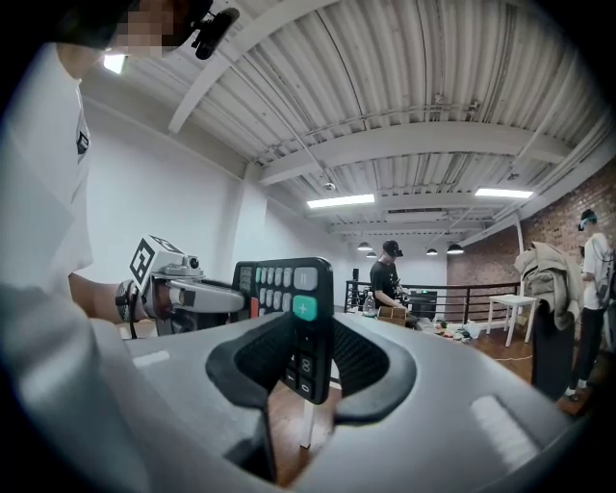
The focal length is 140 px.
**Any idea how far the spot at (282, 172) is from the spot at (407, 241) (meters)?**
5.745m.

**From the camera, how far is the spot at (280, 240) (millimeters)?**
3564mm.

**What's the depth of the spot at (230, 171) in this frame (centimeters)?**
217.2cm.

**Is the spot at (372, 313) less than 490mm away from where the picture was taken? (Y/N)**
N.

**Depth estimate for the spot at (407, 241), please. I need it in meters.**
5.531m.

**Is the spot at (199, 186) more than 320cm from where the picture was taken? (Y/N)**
N.

